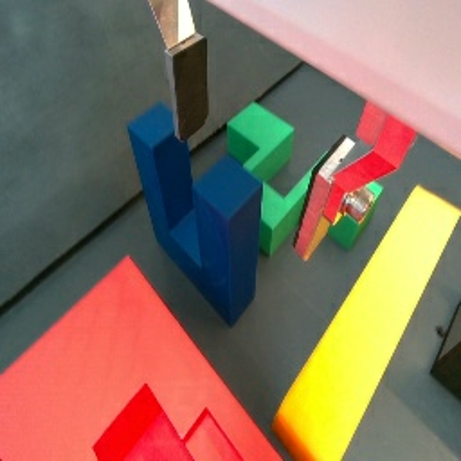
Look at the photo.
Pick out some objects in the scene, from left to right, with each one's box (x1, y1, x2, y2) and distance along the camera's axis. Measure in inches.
red block: [0, 258, 281, 461], 6.0 in
red block: [94, 385, 194, 461], 7.2 in
blue U-shaped block: [128, 104, 261, 324], 6.8 in
yellow block: [274, 185, 459, 461], 6.5 in
red block: [295, 173, 331, 258], 4.3 in
red block: [324, 151, 396, 223], 3.7 in

